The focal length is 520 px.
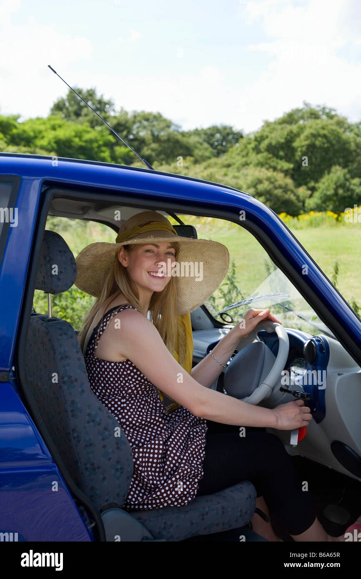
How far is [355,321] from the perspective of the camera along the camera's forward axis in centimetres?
180

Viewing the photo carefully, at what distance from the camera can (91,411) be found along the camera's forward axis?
5.33 feet

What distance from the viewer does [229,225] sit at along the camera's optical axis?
103 inches

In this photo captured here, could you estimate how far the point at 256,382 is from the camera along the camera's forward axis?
2.14 m

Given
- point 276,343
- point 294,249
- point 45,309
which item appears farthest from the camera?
point 45,309

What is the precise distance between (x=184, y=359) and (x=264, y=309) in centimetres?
43

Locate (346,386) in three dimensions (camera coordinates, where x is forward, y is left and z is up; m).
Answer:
(2.06, -0.66, -0.39)

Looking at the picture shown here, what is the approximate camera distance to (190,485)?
1.82 metres

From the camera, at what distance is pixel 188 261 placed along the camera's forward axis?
231 centimetres

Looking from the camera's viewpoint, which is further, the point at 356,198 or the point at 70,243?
the point at 356,198

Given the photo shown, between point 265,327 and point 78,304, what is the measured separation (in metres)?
3.73

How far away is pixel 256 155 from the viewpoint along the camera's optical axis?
26.0m

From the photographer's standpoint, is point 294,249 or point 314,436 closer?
point 294,249

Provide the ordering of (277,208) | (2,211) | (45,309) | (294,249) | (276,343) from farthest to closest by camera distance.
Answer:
(277,208), (45,309), (276,343), (294,249), (2,211)

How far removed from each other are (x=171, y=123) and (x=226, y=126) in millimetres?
5134

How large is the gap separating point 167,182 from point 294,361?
116 cm

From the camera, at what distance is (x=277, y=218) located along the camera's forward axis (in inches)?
68.9

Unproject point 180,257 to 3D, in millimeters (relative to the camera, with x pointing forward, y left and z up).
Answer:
(2279, -1, 142)

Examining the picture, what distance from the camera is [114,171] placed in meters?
1.58

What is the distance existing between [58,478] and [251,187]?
64.3 feet

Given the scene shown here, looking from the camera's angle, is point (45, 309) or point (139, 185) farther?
point (45, 309)
